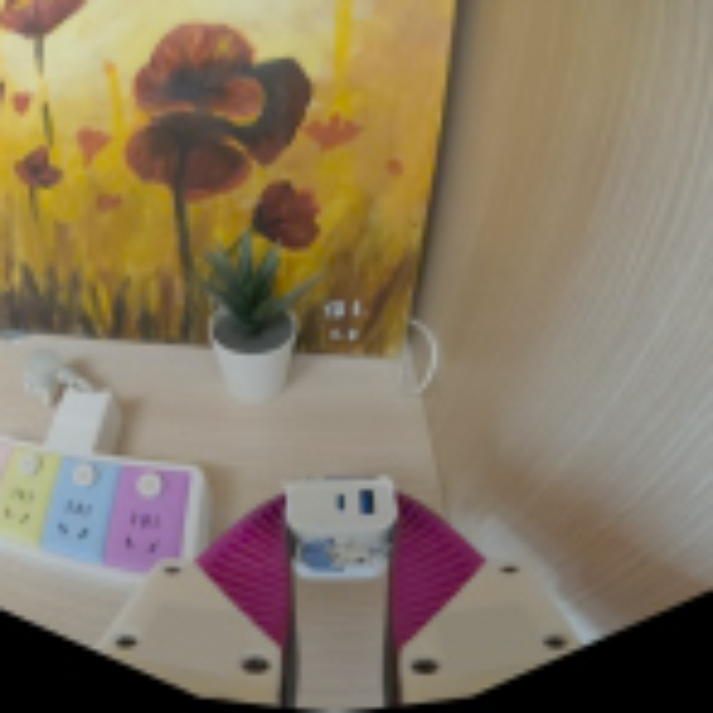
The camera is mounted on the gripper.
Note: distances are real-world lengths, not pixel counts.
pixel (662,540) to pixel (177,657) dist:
12 cm
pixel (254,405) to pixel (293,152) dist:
18 cm
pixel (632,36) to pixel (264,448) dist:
30 cm
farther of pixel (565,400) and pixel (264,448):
pixel (264,448)
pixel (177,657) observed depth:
6 cm
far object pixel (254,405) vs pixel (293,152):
pixel (254,405)
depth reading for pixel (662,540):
9 cm
